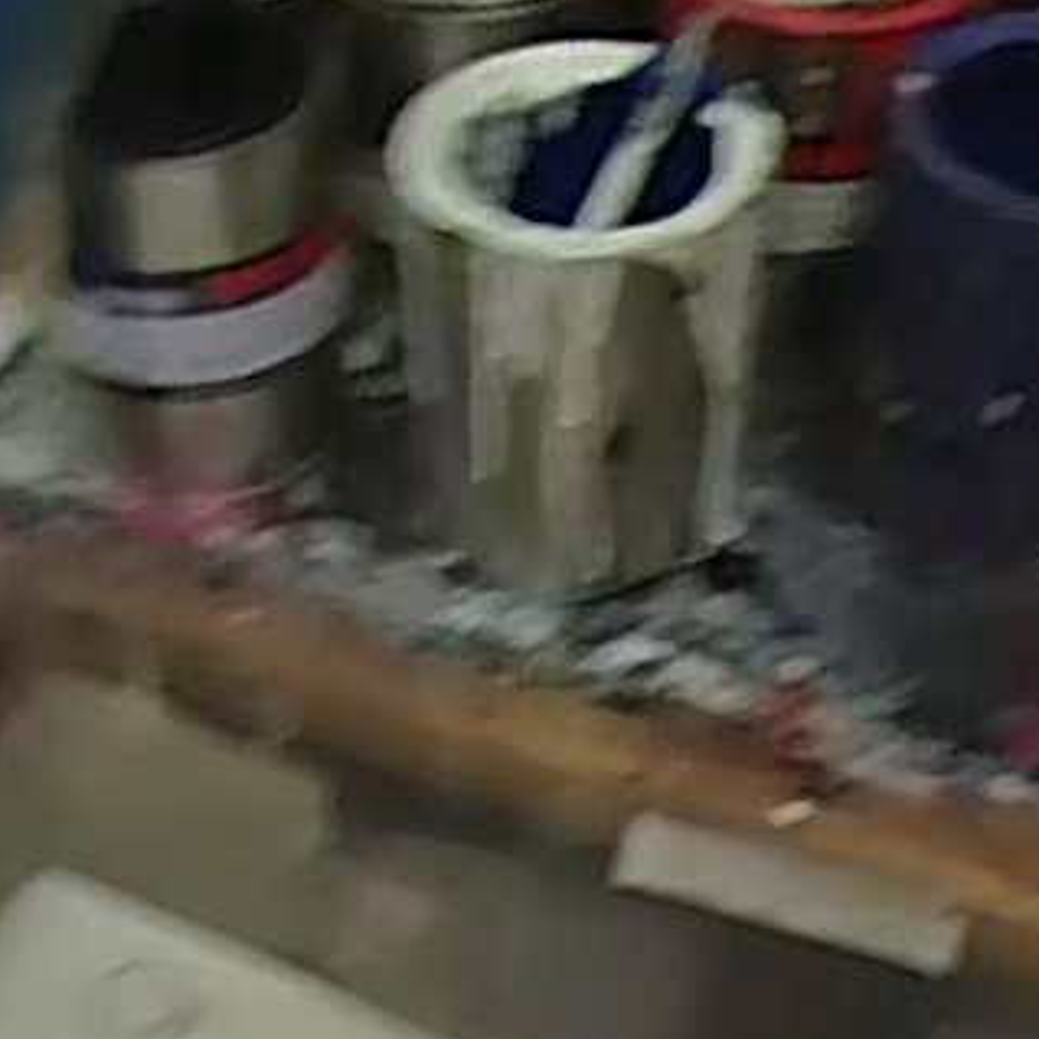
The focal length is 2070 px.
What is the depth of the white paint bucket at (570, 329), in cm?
66.4
